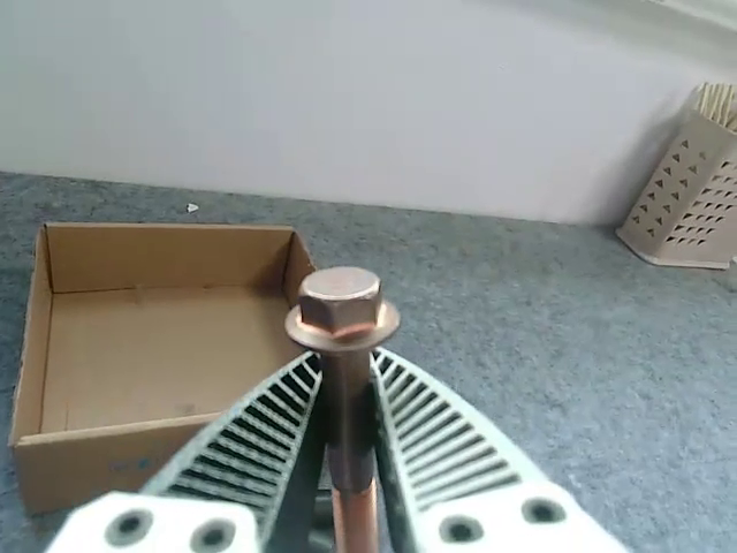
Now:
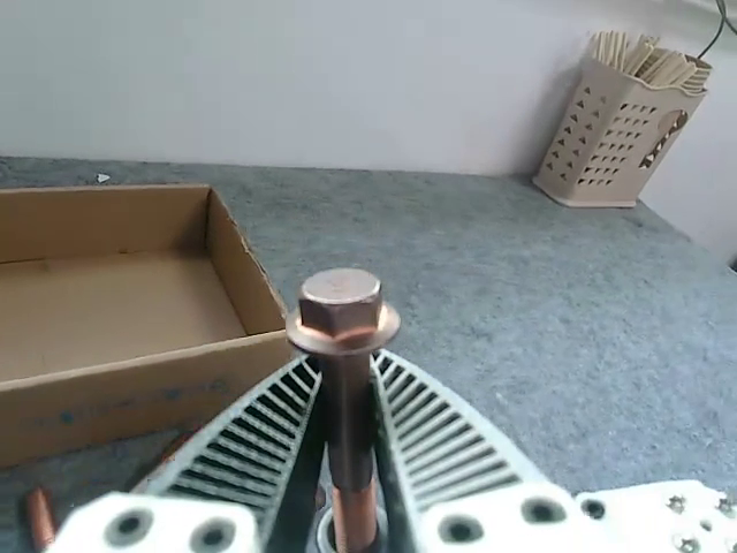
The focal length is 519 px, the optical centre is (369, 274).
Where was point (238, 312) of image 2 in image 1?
hidden
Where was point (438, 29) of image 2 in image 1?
[533, 79]
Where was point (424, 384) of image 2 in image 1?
on the gripper
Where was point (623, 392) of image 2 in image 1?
[708, 487]
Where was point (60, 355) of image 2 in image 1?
[141, 391]
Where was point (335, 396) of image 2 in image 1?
on the gripper
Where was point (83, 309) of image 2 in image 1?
[166, 344]
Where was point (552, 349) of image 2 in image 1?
[631, 428]
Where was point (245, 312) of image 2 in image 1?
hidden
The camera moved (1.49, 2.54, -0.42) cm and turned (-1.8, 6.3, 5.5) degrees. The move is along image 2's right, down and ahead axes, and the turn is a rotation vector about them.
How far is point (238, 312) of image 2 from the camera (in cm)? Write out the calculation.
Same point in image 1: hidden, so can't triangulate
Estimated depth: about 32.6 cm
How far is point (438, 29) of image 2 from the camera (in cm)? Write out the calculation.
Same point in image 1: (533, 79)
Lens distortion: small
Corrected for the turn = (533, 79) rotated by (1.8, -6.3, -5.5) degrees = (454, 54)
Disparity in y = 54 - 29 = 25 px
Pixels from centre = 54 - 274 = -220 px
Depth = (focal length * move down - pixels from centre * move ahead) / disparity = (519 * 2.54 - (-220) * (-0.42)) / 25 = (1318.26 - 92.4) / 25 = 1225.86 / 25 = 49.0 cm
